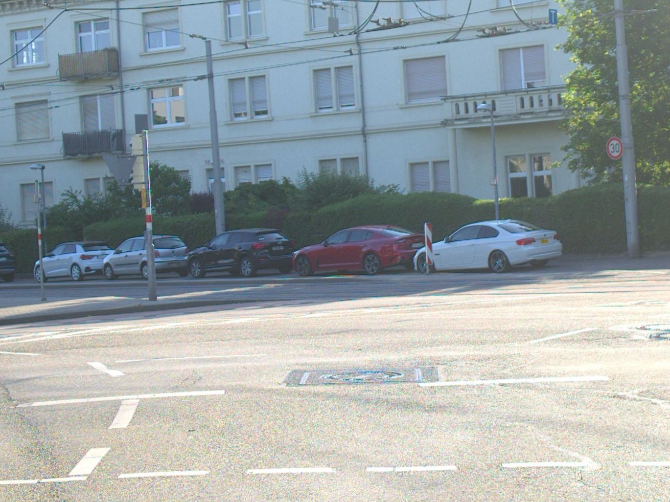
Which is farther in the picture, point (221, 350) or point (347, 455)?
point (221, 350)

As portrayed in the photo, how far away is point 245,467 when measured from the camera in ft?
31.6

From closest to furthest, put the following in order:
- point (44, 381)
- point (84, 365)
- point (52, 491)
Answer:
point (52, 491), point (44, 381), point (84, 365)

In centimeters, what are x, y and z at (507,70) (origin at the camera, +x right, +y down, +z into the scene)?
(708, -736, 6866)

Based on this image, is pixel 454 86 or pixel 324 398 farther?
pixel 454 86

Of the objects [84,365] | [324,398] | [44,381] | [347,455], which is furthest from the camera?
[84,365]

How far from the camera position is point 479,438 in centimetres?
1066

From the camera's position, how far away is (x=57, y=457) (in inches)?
410

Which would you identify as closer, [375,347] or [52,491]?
[52,491]

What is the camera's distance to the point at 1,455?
1057 centimetres

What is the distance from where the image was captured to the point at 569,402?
1219cm

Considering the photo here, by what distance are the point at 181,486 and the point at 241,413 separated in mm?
3018

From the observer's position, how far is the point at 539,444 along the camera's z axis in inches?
404

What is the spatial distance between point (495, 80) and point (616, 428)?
5885 centimetres

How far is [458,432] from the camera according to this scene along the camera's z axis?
10878 mm

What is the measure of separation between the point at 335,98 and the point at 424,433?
62.6 metres

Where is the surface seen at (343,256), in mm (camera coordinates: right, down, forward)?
(269, 170, 50116)

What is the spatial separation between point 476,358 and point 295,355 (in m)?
2.00

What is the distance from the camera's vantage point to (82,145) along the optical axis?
3098 inches

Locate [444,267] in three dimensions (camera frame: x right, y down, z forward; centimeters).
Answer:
(267, 39, 4080)

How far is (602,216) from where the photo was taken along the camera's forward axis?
1827 inches

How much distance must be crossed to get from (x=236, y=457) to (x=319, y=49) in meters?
63.8

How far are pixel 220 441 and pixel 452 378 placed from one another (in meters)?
3.55
